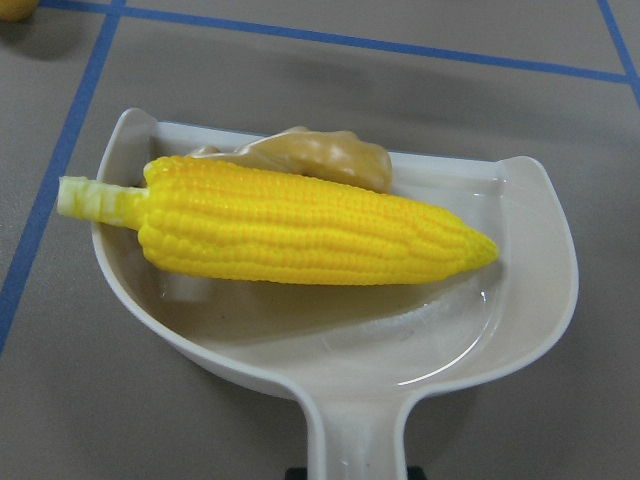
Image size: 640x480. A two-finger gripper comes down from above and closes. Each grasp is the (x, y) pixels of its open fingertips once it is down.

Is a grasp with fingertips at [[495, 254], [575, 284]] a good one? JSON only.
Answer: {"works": true}

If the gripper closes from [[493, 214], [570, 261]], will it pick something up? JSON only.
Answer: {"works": true}

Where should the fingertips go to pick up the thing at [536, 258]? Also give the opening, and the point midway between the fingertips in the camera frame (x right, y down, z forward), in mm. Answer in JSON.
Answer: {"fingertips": [[486, 259], [577, 348]], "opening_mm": 63, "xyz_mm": [110, 31, 243]}

